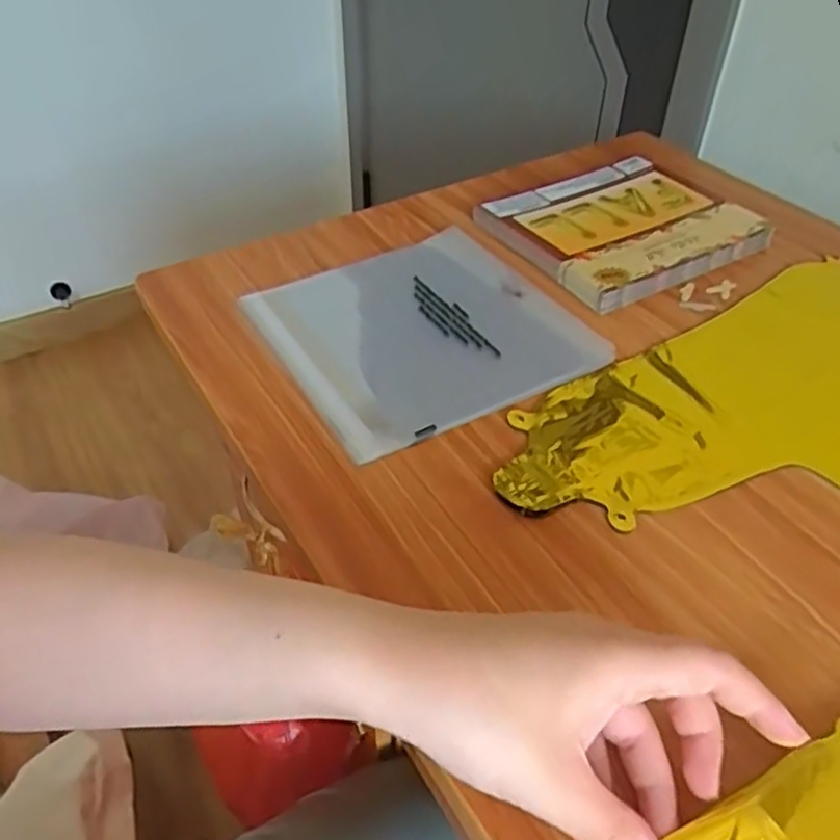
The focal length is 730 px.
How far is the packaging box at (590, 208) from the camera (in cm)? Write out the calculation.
Edges: (473, 212), (771, 236)
True span: about 25.0 cm
Apparent span = sqrt((771 - 473)^2 + (236 - 212)^2) = 299 px
Depth = focal length * true span / apparent span = 730 * 25.0 / 299 = 61.0 cm
